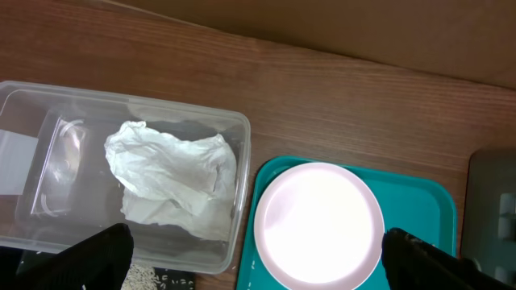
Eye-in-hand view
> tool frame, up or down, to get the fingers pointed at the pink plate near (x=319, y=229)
Down
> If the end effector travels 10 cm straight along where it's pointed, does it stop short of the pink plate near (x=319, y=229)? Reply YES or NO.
YES
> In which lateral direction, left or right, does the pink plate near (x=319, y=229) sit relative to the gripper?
Right
